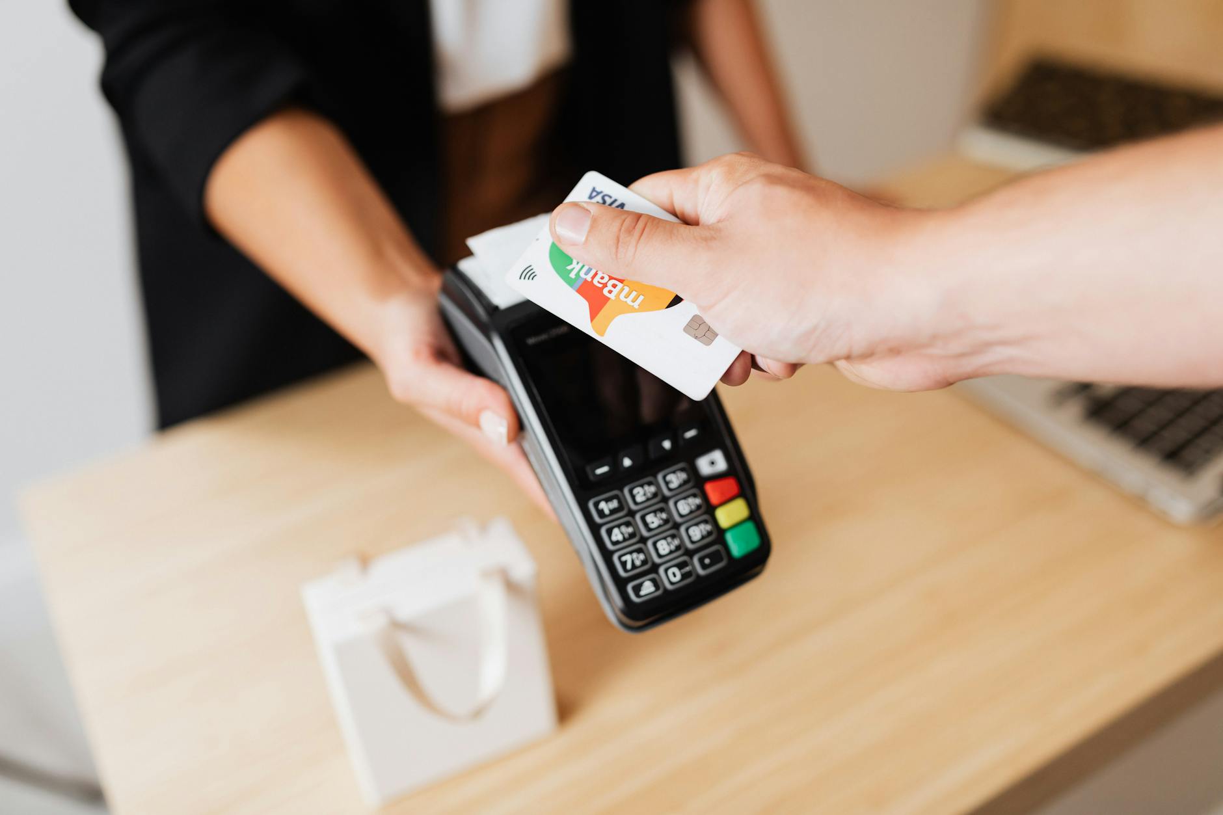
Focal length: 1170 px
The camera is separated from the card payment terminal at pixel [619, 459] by 44 cm.
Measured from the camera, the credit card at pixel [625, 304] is 41 cm away.
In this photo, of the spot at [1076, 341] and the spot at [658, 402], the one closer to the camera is the spot at [1076, 341].
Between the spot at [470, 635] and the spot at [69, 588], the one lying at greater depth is the spot at [69, 588].
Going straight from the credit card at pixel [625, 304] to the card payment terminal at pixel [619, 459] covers 6 cm.
